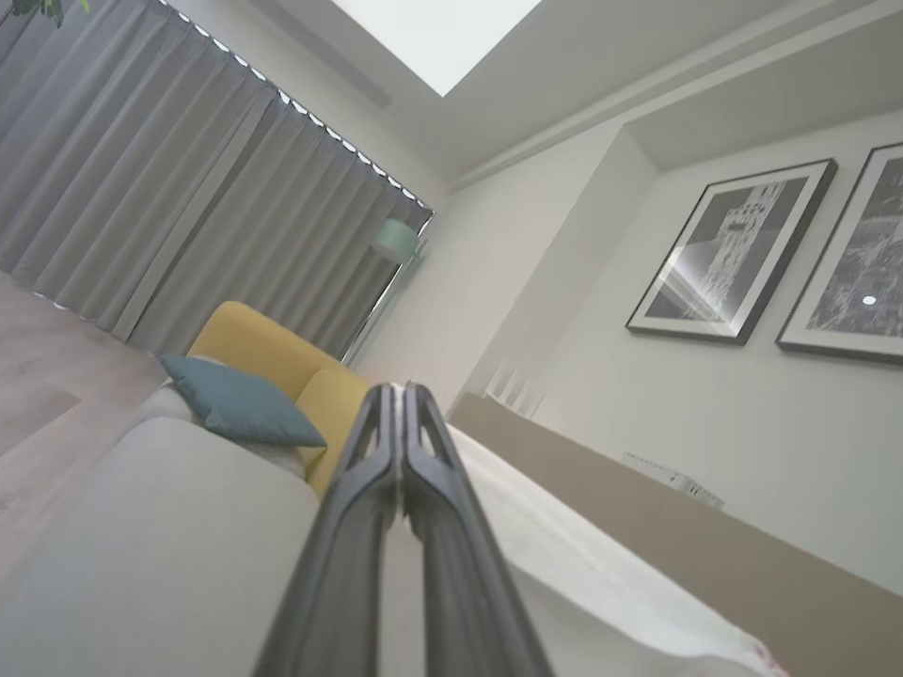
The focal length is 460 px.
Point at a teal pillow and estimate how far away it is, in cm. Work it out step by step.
Pixel: (242, 408)
Endpoints: (172, 382), (322, 436)
Size in the image = √((322 - 172)² + (436 - 382)²) = 159 px
Actual size ≈ 52.8 cm
Distance = focal length × actual size / size in the image = 460 × 52.8 / 159 = 152.8 cm
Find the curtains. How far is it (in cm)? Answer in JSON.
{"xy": [170, 208], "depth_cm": 311.1}
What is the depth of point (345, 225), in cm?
351.7
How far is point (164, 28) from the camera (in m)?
2.96
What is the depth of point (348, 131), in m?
3.38
